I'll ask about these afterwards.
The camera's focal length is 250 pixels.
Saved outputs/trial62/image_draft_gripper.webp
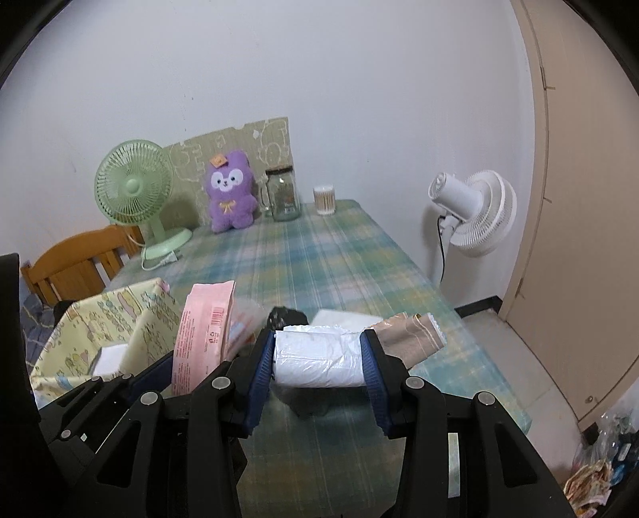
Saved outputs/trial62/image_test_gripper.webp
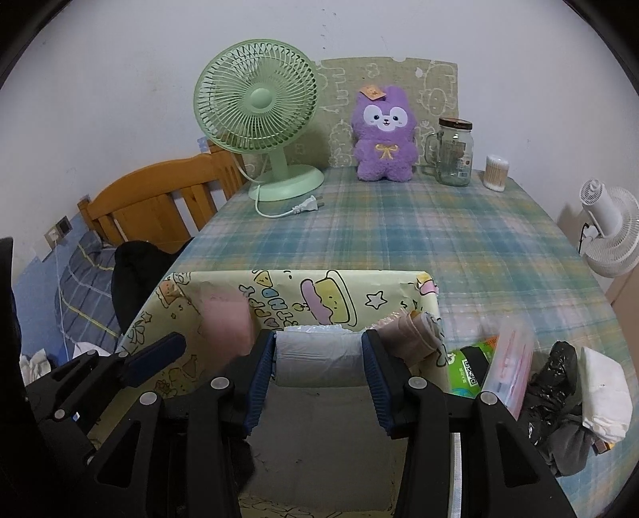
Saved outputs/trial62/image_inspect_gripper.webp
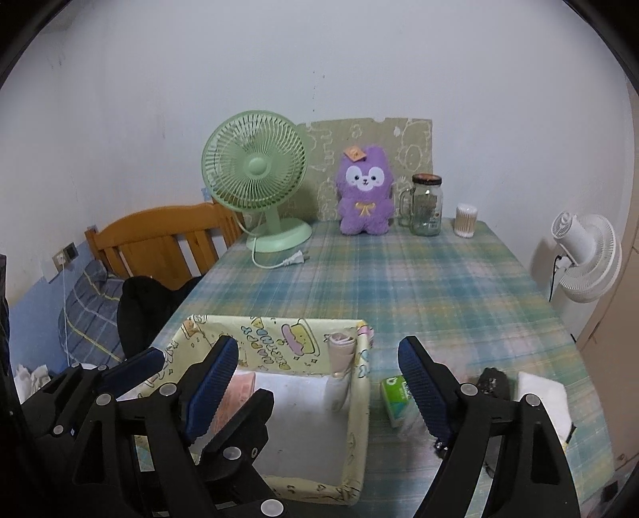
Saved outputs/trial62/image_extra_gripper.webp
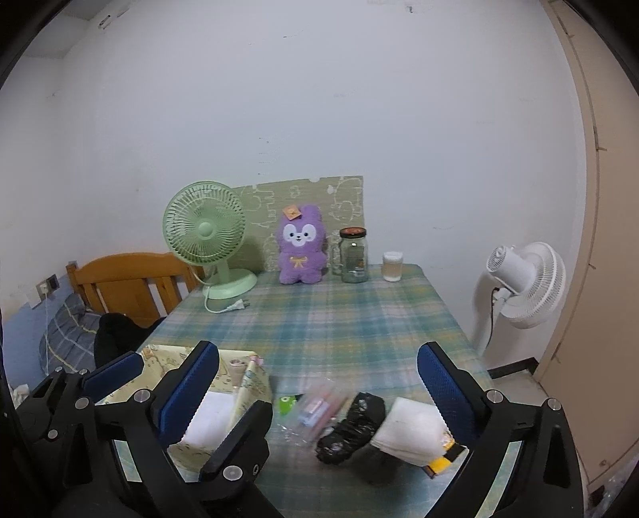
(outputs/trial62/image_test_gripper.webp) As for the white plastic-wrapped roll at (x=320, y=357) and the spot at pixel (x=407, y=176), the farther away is the spot at pixel (x=407, y=176).
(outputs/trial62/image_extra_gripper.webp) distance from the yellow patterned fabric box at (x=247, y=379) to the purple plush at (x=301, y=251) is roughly 44.5 cm
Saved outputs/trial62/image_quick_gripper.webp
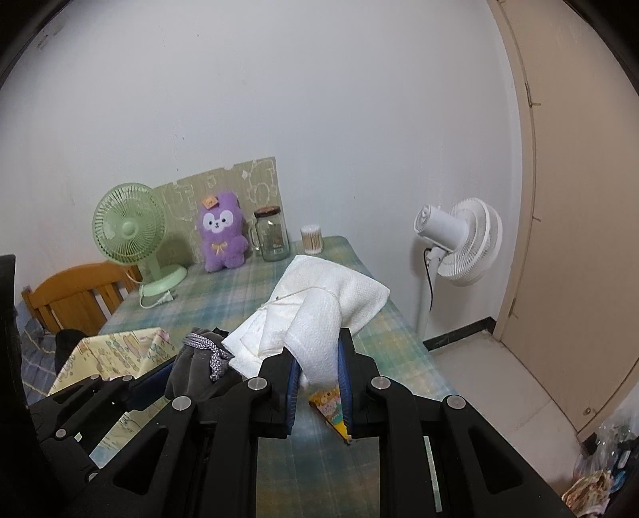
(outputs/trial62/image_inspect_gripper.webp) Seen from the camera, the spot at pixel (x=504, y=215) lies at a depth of 57.9 cm.
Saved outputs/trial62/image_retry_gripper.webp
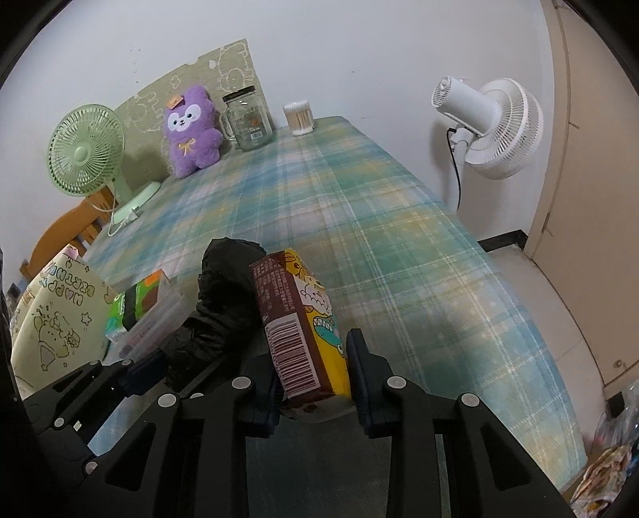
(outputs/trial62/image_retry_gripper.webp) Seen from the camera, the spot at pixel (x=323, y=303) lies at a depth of 9.9 cm.
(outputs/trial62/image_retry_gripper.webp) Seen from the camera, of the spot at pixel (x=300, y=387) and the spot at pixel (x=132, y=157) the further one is the spot at pixel (x=132, y=157).
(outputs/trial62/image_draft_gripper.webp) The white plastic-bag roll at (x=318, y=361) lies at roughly 11.0 cm from the camera.
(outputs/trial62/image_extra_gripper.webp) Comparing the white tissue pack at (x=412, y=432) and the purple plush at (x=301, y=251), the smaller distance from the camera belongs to the white tissue pack.
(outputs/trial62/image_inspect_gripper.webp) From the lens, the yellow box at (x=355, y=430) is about 13.7 cm away.
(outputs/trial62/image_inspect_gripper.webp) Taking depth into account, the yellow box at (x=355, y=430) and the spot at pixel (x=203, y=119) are 78.6 cm apart.
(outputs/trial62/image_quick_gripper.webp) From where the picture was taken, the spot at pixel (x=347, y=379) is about 8.4 cm away.
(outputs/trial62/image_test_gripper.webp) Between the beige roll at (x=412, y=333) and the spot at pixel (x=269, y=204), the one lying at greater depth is the spot at pixel (x=269, y=204).
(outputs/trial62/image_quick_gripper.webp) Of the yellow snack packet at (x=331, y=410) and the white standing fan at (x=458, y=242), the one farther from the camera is the white standing fan.
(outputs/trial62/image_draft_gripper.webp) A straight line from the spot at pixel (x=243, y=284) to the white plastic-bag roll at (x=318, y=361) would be 32.5 cm long.
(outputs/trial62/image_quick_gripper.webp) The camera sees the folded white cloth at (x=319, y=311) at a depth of 11.0 cm.
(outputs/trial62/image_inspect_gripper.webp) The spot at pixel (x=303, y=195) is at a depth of 66.7 cm.
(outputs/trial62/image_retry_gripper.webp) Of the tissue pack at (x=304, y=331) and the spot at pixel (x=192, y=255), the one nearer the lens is the tissue pack at (x=304, y=331).
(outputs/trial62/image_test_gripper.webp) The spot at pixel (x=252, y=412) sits 7.3 cm from the camera.
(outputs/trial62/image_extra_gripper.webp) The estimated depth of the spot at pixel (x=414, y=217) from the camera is 70.5 cm.
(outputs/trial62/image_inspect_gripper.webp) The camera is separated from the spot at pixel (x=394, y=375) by 27.0 cm.
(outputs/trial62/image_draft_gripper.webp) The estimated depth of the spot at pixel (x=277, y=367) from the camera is 10.7 cm.
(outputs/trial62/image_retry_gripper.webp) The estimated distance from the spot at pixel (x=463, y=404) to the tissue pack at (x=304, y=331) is 6.1 cm.
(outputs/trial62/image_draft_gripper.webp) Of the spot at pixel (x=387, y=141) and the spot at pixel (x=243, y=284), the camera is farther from the spot at pixel (x=387, y=141).
